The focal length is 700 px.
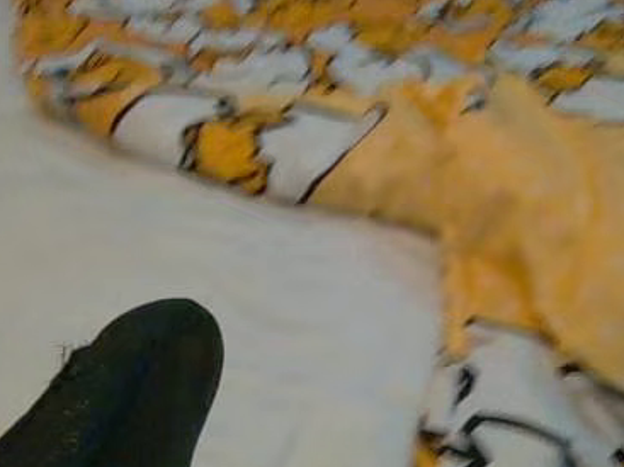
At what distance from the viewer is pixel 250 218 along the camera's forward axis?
0.524m

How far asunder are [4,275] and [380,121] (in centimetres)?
28.6

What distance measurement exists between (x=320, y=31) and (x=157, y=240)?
449mm

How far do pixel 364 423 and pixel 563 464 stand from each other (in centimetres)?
10.4

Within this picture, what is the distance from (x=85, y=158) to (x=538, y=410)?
1.436 feet

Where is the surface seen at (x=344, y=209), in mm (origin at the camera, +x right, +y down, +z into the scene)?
(24, -16, 519)

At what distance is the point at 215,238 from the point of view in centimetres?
50.4

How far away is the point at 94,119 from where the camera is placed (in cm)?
62.6

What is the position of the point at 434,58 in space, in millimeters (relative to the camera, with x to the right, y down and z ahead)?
(133, -189, 759)

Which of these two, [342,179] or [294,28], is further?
[294,28]

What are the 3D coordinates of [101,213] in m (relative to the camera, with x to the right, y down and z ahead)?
(-0.157, -0.013, 0.536)

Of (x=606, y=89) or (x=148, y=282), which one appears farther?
(x=606, y=89)

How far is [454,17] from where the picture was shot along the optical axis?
89.0cm

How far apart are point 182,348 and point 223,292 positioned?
1.212 ft

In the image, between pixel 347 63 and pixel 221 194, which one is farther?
pixel 347 63

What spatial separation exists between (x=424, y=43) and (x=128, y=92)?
1.158 ft

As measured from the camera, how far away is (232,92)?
25.09 inches

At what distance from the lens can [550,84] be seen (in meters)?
0.695

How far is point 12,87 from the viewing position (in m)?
0.749

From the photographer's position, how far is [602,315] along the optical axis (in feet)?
1.179

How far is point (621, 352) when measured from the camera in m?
0.343

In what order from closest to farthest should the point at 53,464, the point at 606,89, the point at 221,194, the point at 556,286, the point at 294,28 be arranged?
the point at 53,464 → the point at 556,286 → the point at 221,194 → the point at 606,89 → the point at 294,28

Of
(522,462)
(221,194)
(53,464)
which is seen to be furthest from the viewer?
(221,194)
